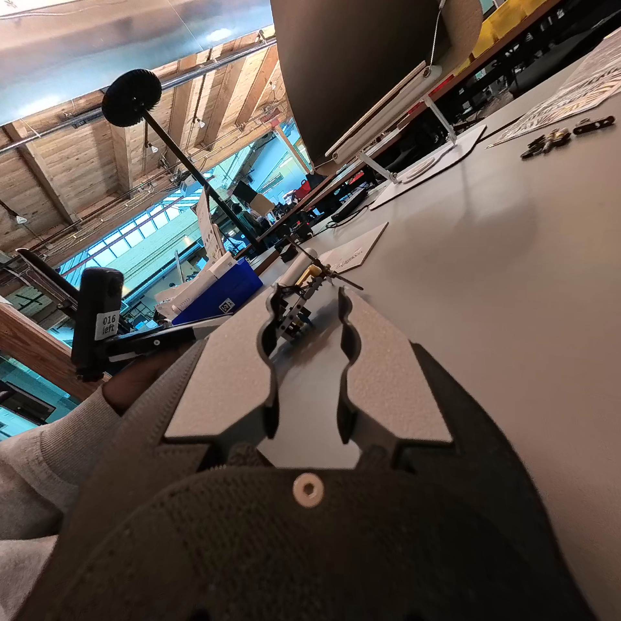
Find the distance between the surface at (619, 143) and the camera.
20.5 cm.
How much is the distance from the surface at (619, 143) to the surface at (69, 106)?
489.1 cm.
how far away is the surface at (245, 342) from the surface at (54, 190)
559.2 cm.
What's the depth of the surface at (69, 106) in this frame?
313.8 cm.
Figure out whether the surface at (54, 190) or the surface at (245, 342) is nearer the camera.
The surface at (245, 342).
Does the camera see the surface at (603, 134) from a shorter distance than the surface at (342, 162)?
Yes.
Give me the range from the camera to the surface at (225, 59).
388.5 cm.
